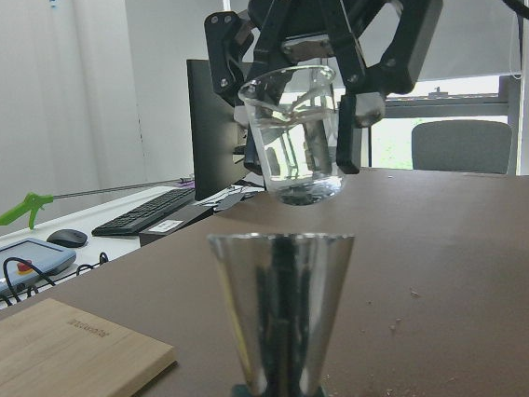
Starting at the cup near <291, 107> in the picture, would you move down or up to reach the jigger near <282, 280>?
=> Down
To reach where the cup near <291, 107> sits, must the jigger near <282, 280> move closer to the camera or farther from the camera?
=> Farther
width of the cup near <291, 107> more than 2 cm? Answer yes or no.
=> Yes
